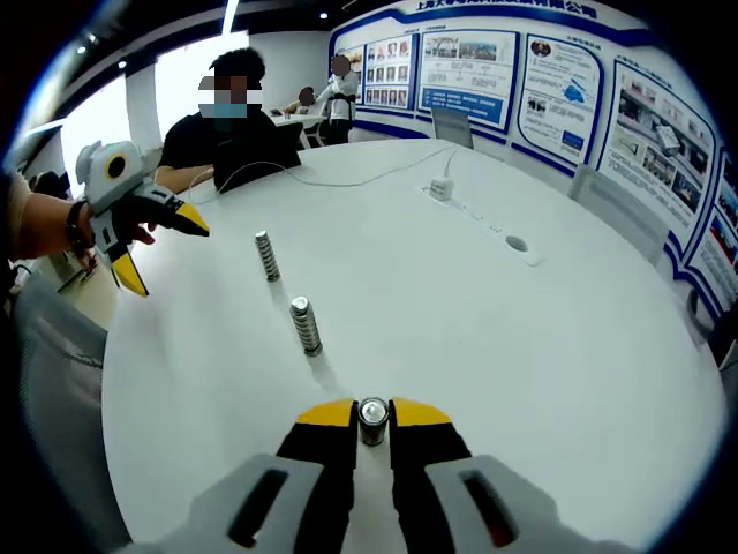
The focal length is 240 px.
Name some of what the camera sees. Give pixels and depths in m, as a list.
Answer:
- person [225,128]: 0.551 m

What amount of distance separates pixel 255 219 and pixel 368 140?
350.9 centimetres

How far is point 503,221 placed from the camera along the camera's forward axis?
38.0 centimetres

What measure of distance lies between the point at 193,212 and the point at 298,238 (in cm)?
14.6

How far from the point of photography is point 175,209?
6.81 inches

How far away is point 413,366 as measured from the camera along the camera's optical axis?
184mm

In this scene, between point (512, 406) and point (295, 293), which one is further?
point (295, 293)

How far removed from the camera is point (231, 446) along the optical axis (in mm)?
125

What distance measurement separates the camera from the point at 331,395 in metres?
0.165

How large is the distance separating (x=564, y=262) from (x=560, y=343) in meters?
0.183

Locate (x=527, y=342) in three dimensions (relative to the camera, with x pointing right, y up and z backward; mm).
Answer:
(152, -56, -200)

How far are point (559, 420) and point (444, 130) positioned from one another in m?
1.926

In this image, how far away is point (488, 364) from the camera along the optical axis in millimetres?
185

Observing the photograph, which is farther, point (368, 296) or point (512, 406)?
point (368, 296)

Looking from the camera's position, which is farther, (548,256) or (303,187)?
(303,187)

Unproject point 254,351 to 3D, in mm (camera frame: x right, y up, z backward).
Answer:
(-102, -57, -186)

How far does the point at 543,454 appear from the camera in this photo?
0.120 metres

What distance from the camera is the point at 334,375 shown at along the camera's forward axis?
176mm
